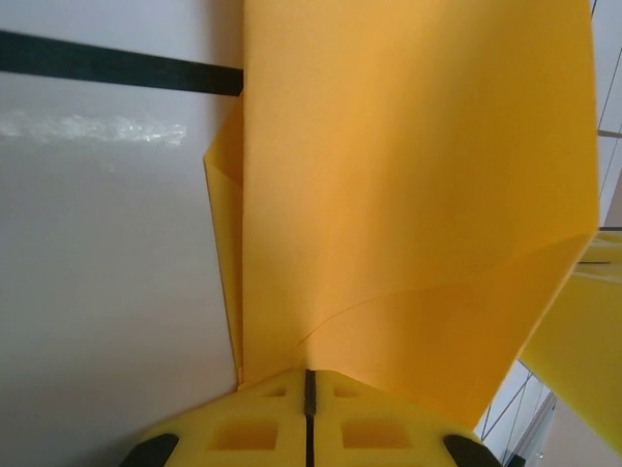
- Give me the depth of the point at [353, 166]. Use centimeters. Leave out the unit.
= 8.2
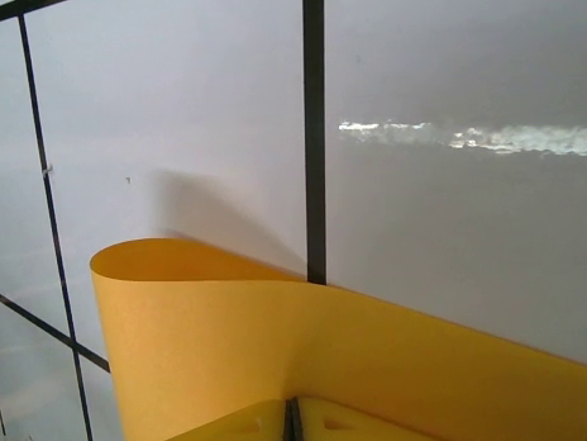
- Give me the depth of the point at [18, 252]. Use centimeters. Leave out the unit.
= 17.3
